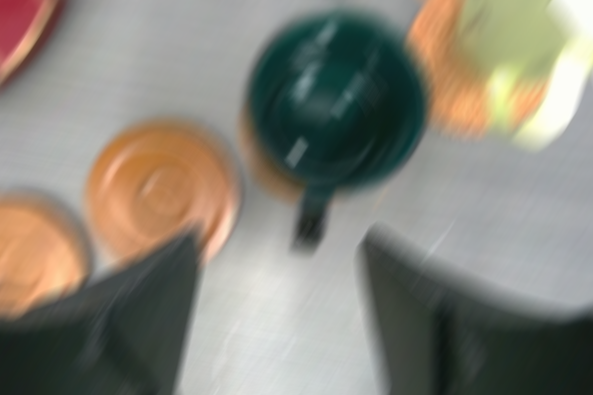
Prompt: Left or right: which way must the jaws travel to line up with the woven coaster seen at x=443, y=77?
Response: right

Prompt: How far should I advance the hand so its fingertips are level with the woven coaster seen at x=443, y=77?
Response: 14.8 centimetres

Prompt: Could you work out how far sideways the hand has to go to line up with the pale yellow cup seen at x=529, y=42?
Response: 11.7 centimetres to the right

